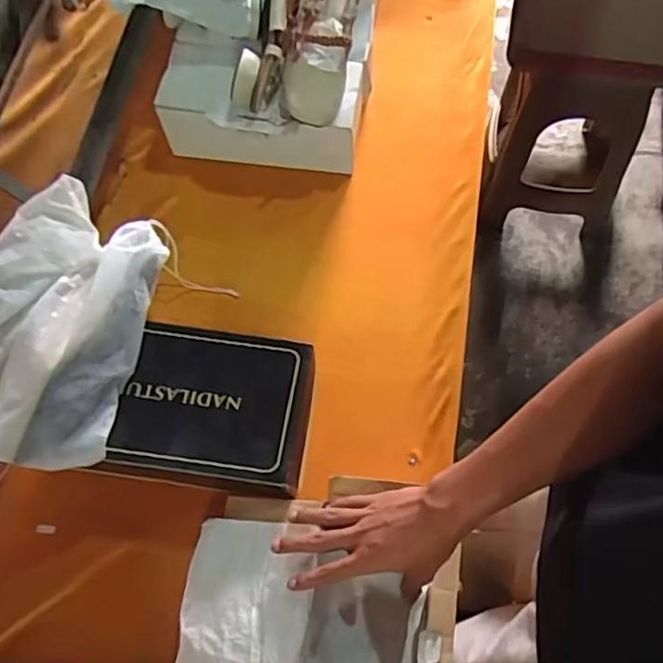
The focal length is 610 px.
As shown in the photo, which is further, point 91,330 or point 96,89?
point 96,89

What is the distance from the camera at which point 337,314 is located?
32.68 inches

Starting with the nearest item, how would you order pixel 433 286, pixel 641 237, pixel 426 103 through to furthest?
1. pixel 433 286
2. pixel 426 103
3. pixel 641 237

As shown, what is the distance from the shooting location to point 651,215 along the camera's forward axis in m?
1.647

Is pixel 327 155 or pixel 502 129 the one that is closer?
pixel 327 155

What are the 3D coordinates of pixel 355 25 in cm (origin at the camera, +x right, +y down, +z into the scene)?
(3.8, -41.7, 86.2)

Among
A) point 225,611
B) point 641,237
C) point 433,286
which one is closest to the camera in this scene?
point 225,611

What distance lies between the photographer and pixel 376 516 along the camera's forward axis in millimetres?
552

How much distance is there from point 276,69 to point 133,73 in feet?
0.666

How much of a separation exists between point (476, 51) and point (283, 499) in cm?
75.9

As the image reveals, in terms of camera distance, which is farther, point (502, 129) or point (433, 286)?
point (502, 129)

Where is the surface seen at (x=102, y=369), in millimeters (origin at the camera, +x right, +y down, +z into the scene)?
(-234, 42, 651)

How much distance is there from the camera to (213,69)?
2.909ft

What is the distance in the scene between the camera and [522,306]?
4.935 feet

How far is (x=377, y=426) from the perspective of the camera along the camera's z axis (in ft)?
2.483

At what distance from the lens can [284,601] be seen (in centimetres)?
59.4

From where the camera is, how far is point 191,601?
2.059 ft

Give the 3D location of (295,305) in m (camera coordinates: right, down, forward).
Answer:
(-0.046, -0.034, 0.836)

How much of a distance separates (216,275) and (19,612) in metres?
0.461

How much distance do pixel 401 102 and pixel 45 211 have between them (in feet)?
1.814

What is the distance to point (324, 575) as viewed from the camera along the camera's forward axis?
1.842ft

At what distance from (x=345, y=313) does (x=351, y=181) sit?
215 millimetres
